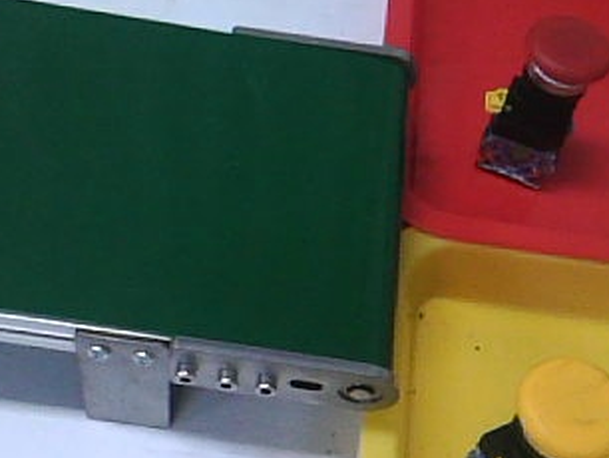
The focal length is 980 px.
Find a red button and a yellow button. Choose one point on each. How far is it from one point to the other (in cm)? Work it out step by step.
Red button: at (572, 52), depth ≈ 41.4 cm
Yellow button: at (572, 407), depth ≈ 32.9 cm
Gap across the image ≈ 14.1 cm
Depth gap = 41.4 - 32.9 = 8.5 cm
Distance = sqrt(gap across the image^2 + depth gap^2) = sqrt(14.1^2 + 8.5^2) = 16.5 cm
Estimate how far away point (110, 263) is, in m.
0.350
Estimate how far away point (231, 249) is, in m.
0.358
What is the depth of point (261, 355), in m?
0.336
